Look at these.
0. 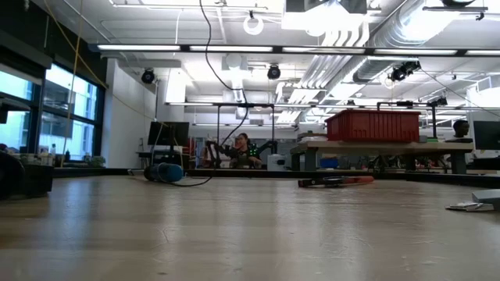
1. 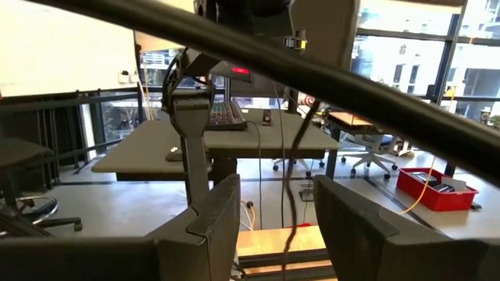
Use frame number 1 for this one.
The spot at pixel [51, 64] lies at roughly 2.07 meters from the camera.
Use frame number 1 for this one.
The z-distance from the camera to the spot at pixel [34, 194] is 2.11 meters.
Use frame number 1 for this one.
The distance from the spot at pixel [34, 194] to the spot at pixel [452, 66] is 5.19 meters.
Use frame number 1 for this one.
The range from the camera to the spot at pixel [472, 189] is 2.34 meters.
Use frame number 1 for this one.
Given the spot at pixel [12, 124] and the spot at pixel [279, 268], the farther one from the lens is the spot at pixel [12, 124].
